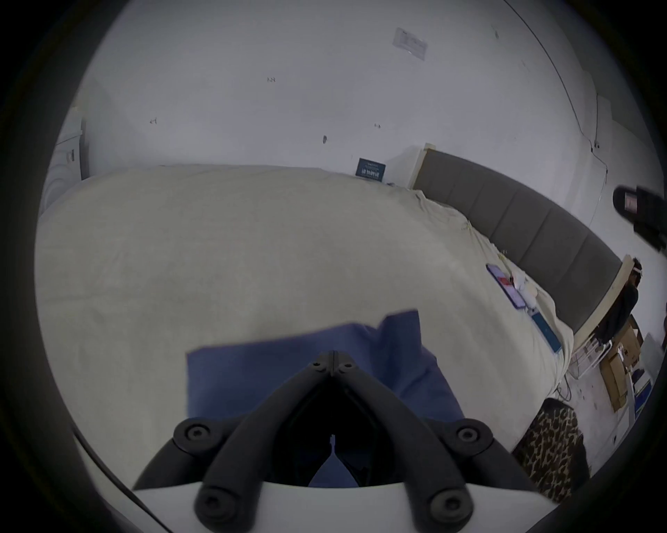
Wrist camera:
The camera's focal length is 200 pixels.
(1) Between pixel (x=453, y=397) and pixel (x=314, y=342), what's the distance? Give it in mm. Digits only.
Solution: 171
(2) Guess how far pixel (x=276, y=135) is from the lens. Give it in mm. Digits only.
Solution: 827
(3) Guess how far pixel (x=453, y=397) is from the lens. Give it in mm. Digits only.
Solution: 160
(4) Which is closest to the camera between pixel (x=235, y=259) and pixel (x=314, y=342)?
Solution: pixel (x=314, y=342)
